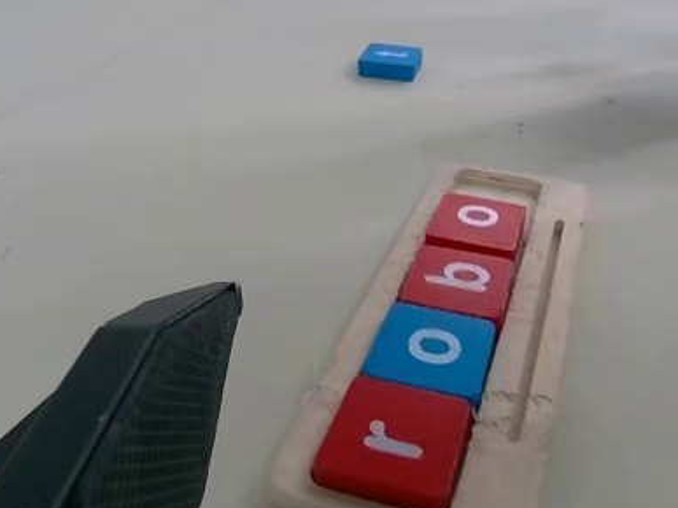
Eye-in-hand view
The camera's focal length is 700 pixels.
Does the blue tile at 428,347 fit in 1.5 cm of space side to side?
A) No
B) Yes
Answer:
A)
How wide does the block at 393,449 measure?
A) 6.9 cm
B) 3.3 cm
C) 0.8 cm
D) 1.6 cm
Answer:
B)
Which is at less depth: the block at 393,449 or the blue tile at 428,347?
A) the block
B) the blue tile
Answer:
A)
